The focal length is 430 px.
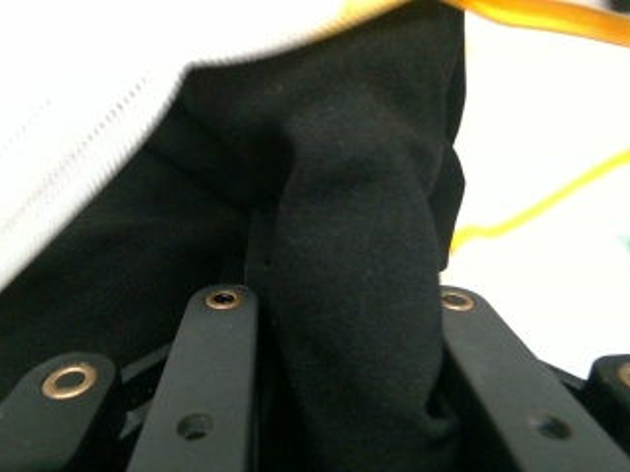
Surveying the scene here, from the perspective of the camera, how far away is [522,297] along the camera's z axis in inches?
6.60

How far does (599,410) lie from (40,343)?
111 mm

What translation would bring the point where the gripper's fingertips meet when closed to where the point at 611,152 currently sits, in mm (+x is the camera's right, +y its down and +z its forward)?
(140, -42, 102)

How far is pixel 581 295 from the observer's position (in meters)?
0.171

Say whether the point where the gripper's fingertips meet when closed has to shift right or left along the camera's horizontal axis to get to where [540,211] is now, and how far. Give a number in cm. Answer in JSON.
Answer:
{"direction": "right", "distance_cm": 9.3}

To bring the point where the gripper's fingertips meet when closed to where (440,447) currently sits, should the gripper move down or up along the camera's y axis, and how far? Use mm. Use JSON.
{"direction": "down", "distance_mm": 27}

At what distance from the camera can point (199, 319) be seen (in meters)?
0.072

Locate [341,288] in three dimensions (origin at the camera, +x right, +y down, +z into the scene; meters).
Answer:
(0.004, 0.008, 0.064)

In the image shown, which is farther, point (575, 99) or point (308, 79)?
point (575, 99)

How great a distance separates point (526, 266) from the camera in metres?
0.174

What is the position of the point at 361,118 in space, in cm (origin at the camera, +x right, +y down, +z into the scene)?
(0.8, -2.0, 7.4)

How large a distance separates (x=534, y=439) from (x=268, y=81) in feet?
0.228

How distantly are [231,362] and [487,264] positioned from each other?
5.40 inches

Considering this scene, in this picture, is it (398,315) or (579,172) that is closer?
(398,315)

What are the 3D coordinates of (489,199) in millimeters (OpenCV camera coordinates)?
(74, -16, 188)

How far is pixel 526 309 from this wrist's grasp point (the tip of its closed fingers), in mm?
97

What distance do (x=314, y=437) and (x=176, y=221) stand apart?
0.207 feet

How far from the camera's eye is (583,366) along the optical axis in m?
0.155

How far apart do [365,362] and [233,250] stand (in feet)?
0.181

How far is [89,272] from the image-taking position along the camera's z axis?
9.8 centimetres

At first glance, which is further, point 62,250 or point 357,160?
point 62,250

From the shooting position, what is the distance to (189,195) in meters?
0.109

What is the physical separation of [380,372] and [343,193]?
2.8 centimetres

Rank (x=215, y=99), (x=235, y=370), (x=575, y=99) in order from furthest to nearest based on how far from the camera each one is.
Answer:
(x=575, y=99) > (x=215, y=99) > (x=235, y=370)

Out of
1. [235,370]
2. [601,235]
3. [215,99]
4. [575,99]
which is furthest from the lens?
[575,99]

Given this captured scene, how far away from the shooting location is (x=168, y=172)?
110 millimetres

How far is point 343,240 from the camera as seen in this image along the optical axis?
0.066 metres
